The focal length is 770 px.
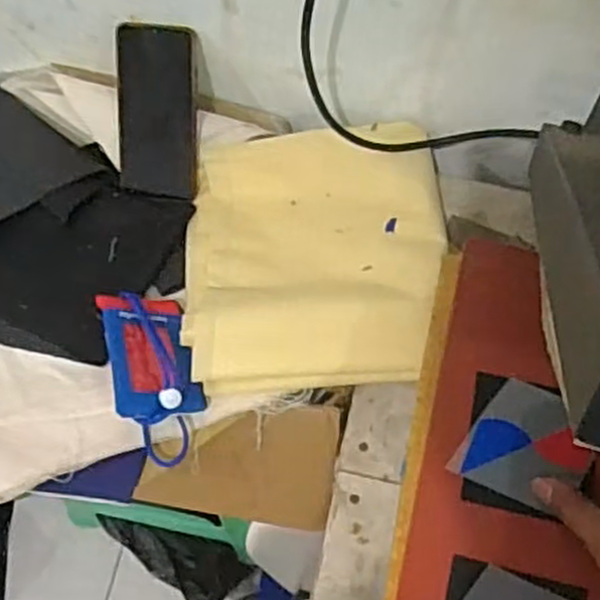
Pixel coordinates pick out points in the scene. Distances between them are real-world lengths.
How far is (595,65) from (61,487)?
0.589 m

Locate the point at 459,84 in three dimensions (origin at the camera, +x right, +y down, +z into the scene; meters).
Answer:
(0.153, -0.205, 0.754)

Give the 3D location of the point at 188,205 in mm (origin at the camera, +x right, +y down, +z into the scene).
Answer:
(-111, -94, 791)

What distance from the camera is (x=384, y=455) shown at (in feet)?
2.211

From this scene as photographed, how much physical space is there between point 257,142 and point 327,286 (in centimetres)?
20.3

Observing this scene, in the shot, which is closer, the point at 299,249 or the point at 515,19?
the point at 515,19

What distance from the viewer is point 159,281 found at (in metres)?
0.754

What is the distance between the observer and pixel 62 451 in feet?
2.129

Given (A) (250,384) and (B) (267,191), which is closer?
(A) (250,384)

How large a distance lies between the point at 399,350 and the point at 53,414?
30.4 cm

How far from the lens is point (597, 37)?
673mm

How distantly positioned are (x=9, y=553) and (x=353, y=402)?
0.784 meters

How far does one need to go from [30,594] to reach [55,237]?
2.248ft

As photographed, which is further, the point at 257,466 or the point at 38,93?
the point at 38,93

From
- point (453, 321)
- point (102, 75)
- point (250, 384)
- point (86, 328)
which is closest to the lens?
point (453, 321)

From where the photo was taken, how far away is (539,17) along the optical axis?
670 millimetres

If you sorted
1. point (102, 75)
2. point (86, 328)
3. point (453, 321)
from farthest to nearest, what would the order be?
point (102, 75) > point (86, 328) > point (453, 321)

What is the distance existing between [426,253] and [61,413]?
351 millimetres

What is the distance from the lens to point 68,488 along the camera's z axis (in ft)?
2.084

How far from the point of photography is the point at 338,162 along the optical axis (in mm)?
785

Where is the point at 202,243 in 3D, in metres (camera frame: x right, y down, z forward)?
(-0.095, -0.055, 0.765)

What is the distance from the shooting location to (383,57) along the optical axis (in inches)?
29.02

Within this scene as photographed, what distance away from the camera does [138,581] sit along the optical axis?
118.1 cm
